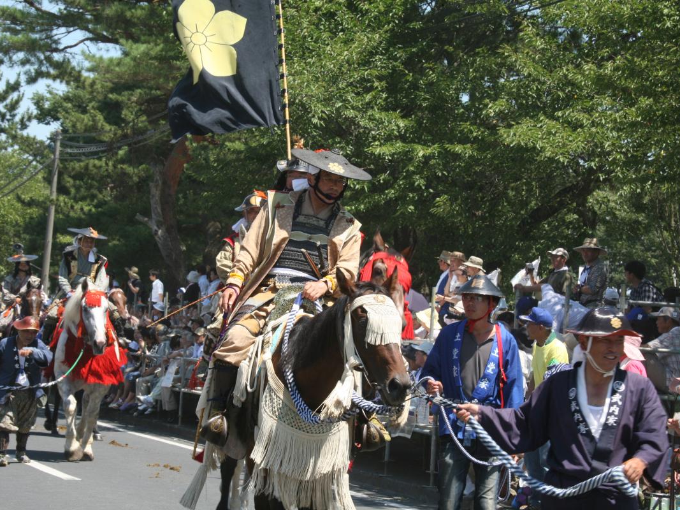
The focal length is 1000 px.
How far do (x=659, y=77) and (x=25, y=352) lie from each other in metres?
8.25

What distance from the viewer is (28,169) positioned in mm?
50672

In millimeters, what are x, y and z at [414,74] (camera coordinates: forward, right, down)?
(19270, 1437, -3482)

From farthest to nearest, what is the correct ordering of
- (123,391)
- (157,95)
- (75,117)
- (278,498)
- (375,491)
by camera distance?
(75,117), (157,95), (123,391), (375,491), (278,498)

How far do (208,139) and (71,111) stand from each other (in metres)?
18.3

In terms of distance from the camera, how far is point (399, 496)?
11.6 metres

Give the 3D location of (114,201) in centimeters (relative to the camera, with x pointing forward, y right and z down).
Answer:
(3736, -846, -202)

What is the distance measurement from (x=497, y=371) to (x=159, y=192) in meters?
26.2

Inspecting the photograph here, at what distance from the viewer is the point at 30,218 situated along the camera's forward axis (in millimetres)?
41896

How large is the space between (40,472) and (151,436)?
468 centimetres

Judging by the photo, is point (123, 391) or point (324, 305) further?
point (123, 391)

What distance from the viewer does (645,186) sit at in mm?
13288

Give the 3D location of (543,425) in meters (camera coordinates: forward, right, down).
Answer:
(5.52, 1.12, 0.94)

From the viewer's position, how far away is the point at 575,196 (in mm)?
18982

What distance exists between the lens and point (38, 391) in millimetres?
12218

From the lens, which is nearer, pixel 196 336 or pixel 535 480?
pixel 535 480

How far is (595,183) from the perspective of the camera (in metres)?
18.5

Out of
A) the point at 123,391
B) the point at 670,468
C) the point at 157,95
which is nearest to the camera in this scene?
the point at 670,468

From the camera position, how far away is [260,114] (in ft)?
34.1

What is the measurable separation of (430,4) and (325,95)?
4.81 metres

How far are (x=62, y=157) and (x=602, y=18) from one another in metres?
25.1

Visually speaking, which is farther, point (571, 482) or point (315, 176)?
point (315, 176)

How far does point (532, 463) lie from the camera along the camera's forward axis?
383 inches
